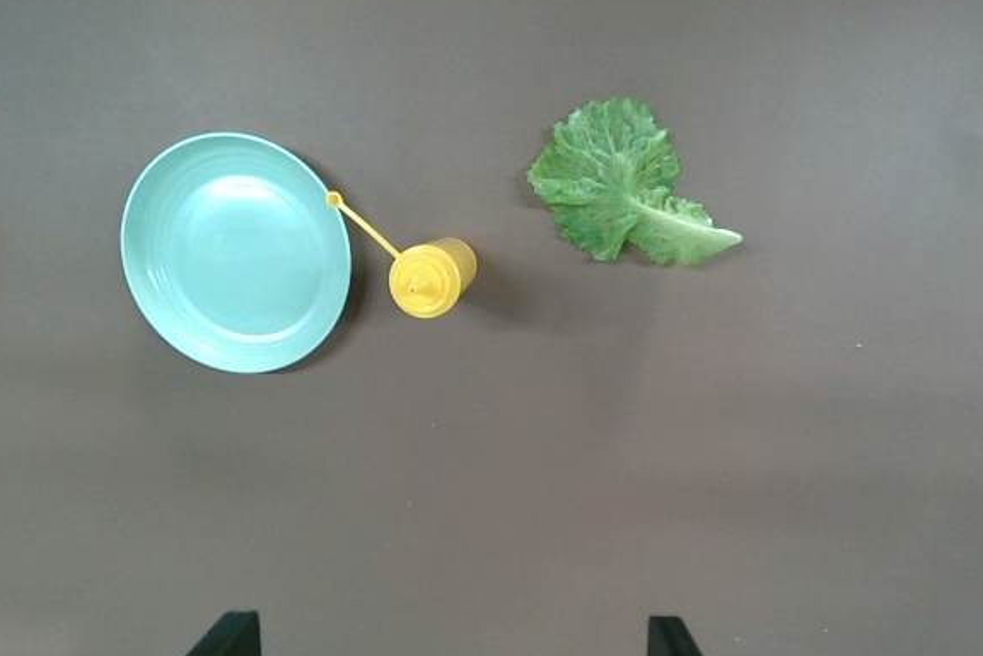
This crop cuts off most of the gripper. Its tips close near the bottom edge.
the lettuce leaf in-plane fingertip correction = Right: 9.5 cm, up: 19.0 cm
the lettuce leaf offset from fingertips along pointing direction = 38.8 cm
